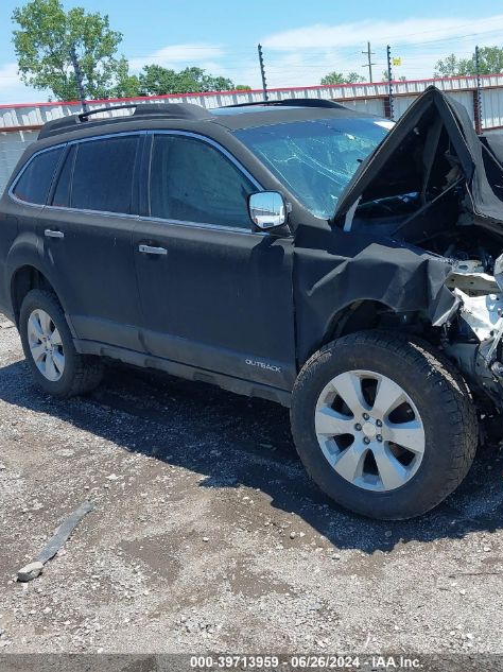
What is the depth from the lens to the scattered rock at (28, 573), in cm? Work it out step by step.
Edges: (15, 579), (44, 564)
Real size across the view ≈ 15.9 cm
Apparent size = sqrt((44 - 15)^2 + (579 - 564)^2) = 33 px
Focal length ≈ 730 px
Distance from the camera = focal length * real size / apparent size = 730 * 15.9 / 33 = 351.7 cm
